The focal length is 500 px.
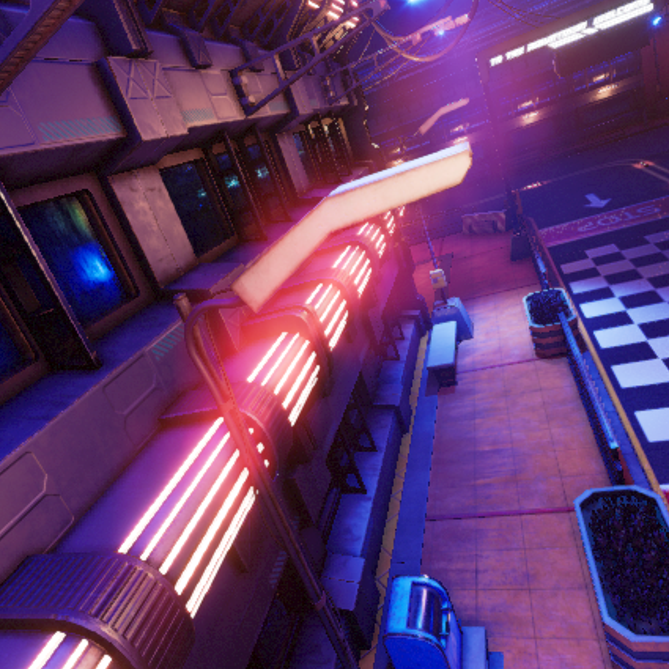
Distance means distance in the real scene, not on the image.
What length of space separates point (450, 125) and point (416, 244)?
18.1m

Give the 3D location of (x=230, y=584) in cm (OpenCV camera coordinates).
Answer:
(-97, 232, 462)

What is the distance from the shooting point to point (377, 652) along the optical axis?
6893 millimetres

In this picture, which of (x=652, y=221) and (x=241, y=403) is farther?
(x=652, y=221)

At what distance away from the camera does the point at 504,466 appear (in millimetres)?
9418

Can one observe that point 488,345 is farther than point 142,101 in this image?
Yes

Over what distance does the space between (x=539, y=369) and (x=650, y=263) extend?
6.63 m

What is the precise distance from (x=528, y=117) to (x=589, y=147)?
18.1 ft

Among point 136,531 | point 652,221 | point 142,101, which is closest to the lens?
point 136,531

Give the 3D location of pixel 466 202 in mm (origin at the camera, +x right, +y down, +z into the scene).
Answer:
(8455, -8549, 32982)

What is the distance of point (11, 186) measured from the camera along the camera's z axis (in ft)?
12.7

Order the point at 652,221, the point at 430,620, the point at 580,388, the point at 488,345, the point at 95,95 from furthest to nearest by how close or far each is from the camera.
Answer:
the point at 652,221, the point at 488,345, the point at 580,388, the point at 430,620, the point at 95,95

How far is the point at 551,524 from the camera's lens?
7.93 meters

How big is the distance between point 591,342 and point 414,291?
504cm

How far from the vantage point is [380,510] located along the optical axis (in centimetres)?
893

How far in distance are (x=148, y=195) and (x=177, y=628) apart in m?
4.26

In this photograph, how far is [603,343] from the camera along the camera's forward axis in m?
12.5

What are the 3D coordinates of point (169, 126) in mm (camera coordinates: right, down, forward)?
(-1684, -2110, 5022)

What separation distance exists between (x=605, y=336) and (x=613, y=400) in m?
2.85

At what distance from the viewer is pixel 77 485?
11.0ft

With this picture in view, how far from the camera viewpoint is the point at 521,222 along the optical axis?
21356mm

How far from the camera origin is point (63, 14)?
7.79 feet
